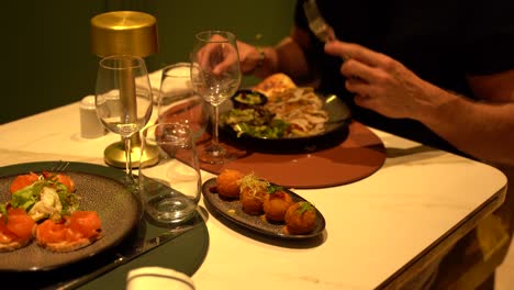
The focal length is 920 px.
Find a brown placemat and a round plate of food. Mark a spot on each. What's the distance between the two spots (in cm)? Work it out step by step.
Brown placemat: pixel (315, 163), depth: about 164.5 cm
Round plate of food: pixel (288, 122), depth: about 175.0 cm
Offset across the image: about 8.8 cm
Depth offset = 175.0 - 164.5 = 10.5 cm
Distance = sqrt(offset across the image^2 + depth offset^2) = sqrt(8.8^2 + 10.5^2) = 13.7 cm
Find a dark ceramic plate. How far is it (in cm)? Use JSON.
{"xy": [303, 142], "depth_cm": 169.1}
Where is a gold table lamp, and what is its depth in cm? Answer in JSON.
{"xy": [125, 43], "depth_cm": 154.6}
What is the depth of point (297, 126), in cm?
173.7
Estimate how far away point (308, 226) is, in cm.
138.7
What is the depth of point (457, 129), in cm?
177.3
